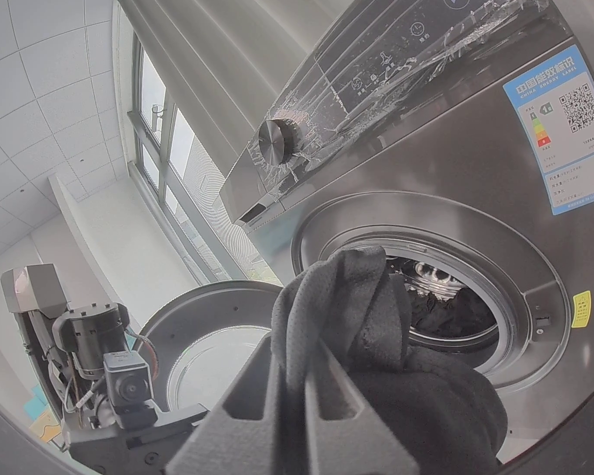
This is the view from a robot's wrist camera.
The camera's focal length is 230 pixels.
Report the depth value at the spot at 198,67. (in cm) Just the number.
83.7

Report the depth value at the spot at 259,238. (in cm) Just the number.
47.9

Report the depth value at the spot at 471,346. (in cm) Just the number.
33.4

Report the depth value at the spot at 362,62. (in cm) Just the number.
15.0

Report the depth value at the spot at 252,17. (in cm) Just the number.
56.3

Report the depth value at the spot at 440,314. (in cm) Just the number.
47.8

